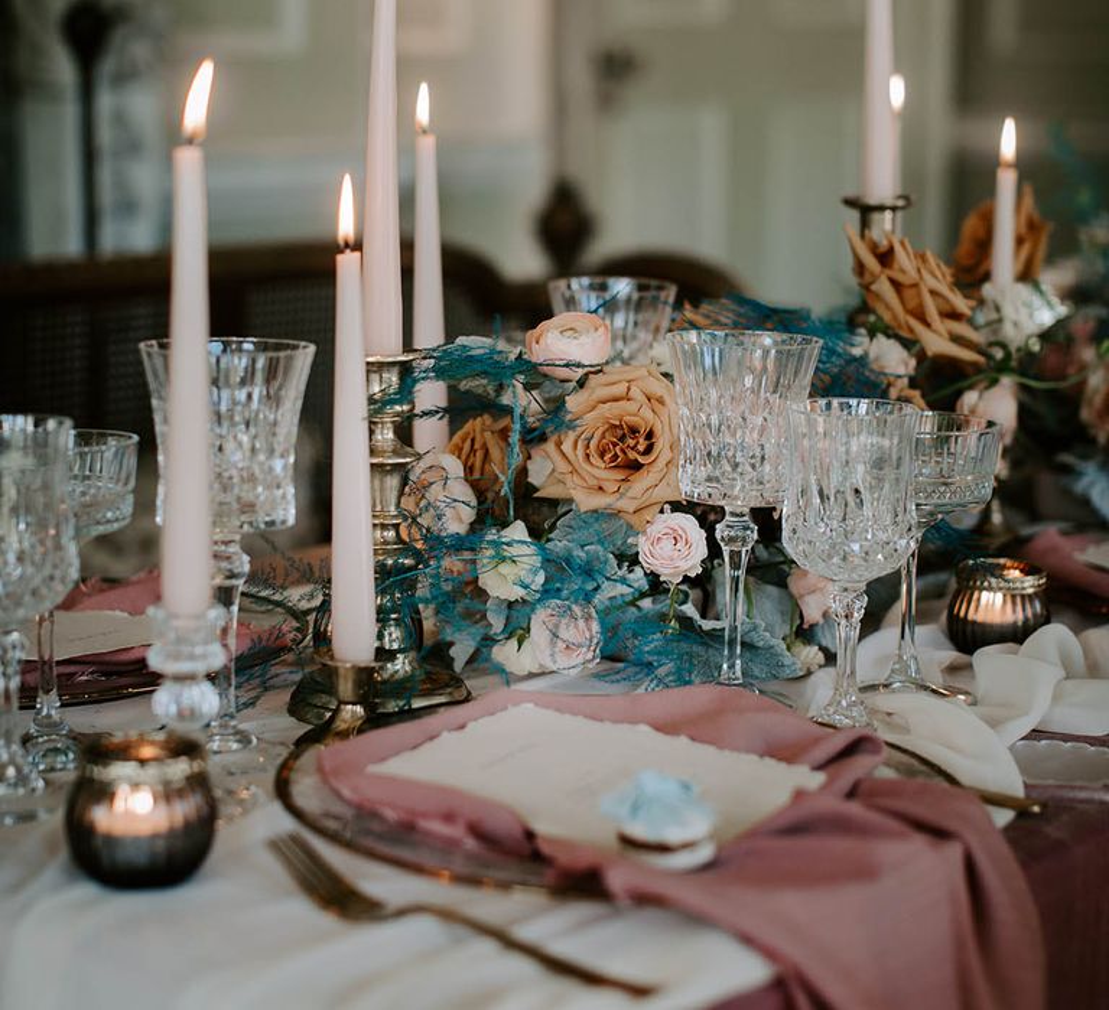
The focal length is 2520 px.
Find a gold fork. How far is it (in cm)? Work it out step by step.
Pixel: (381, 912)
Endpoints: (269, 843), (650, 993)
Apparent span = sqrt((650 - 269)^2 + (993 - 843)^2) = 409 px
Real span: about 17.0 cm
Distance = focal length * real span / apparent span = 2520 * 17.0 / 409 = 104.7 cm
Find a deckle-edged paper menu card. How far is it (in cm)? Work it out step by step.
Pixel: (591, 769)
Endpoints: (370, 765), (816, 787)
Apparent span = sqrt((816 - 370)^2 + (787 - 765)^2) = 447 px
Real span: about 20.2 cm
Distance = focal length * real span / apparent span = 2520 * 20.2 / 447 = 113.9 cm
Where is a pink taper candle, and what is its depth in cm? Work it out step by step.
Pixel: (188, 375)
Endpoints: (184, 613), (205, 59)
Apparent span = sqrt((205 - 184)^2 + (613 - 59)^2) = 554 px
Real span: about 24.0 cm
Distance = focal length * real span / apparent span = 2520 * 24.0 / 554 = 109.2 cm
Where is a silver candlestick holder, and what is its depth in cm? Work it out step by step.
Pixel: (387, 570)
Endpoints: (381, 712), (393, 357)
Apparent span = sqrt((393 - 381)^2 + (712 - 357)^2) = 355 px
Real span: about 18.2 cm
Distance = focal length * real span / apparent span = 2520 * 18.2 / 355 = 129.2 cm
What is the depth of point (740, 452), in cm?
129.6
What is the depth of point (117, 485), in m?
1.270
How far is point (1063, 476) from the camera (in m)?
1.802
